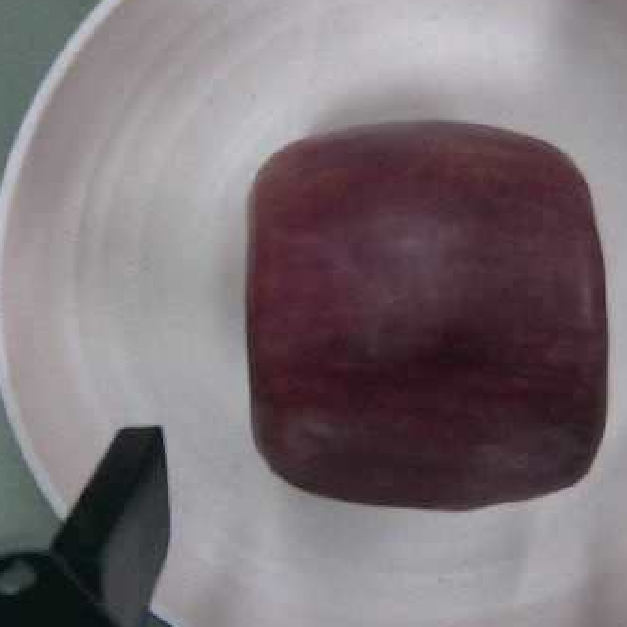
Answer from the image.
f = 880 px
Does the dark red apple have to shift right or left so it's in the horizontal middle of the photo? Return JSON.
=> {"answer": "left"}
In which vertical direction, as seen in the image, should the gripper move to get closer to the dark red apple? Return JSON.
=> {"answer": "up"}
